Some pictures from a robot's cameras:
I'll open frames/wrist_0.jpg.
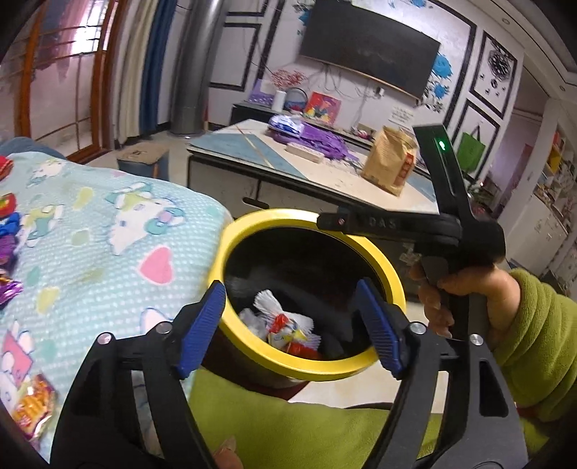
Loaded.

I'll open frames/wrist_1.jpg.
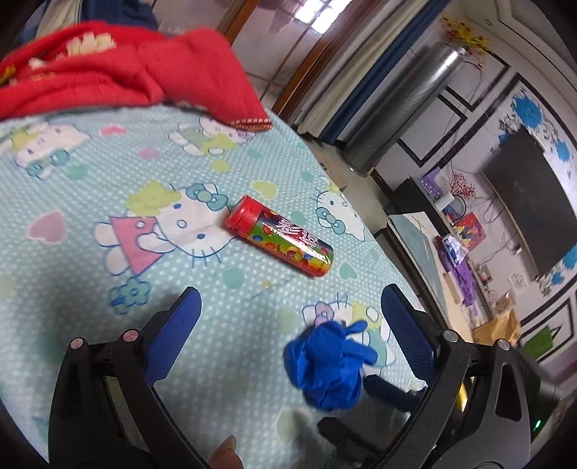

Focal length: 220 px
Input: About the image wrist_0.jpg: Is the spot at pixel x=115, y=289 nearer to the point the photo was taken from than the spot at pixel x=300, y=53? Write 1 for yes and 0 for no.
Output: 1
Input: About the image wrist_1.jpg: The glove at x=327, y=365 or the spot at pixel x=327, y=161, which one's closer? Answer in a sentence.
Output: The glove at x=327, y=365 is the nearer one.
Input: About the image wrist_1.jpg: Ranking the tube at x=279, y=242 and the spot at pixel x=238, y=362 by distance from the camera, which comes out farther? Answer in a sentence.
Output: The tube at x=279, y=242 is farther.
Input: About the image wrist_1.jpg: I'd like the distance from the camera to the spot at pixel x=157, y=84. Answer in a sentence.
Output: I'd estimate 0.197 meters.
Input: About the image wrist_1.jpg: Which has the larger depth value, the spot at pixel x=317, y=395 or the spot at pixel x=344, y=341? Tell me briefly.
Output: Farther: the spot at pixel x=344, y=341
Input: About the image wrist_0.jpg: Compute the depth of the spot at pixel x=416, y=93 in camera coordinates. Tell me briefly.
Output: Looks like 1.495 meters.
